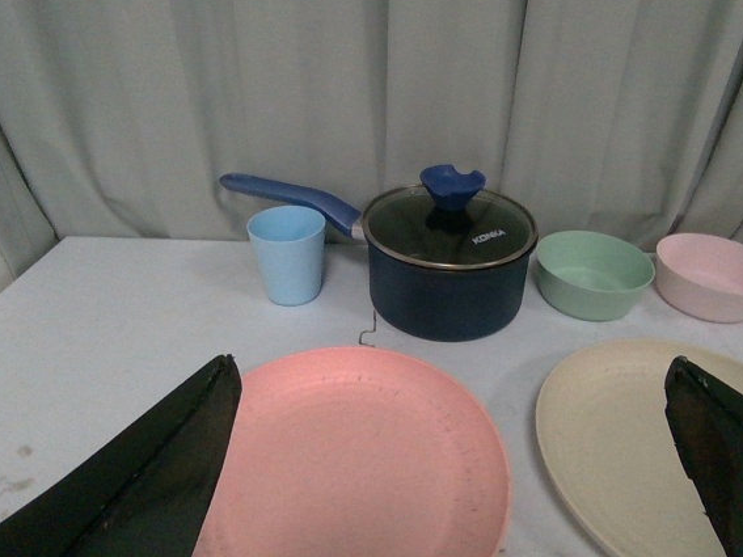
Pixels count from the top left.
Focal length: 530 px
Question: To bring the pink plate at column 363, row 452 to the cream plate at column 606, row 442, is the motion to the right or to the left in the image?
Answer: right

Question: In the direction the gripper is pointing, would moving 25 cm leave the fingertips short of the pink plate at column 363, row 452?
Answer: no

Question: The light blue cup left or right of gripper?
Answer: left

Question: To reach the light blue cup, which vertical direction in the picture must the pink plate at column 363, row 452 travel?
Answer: up

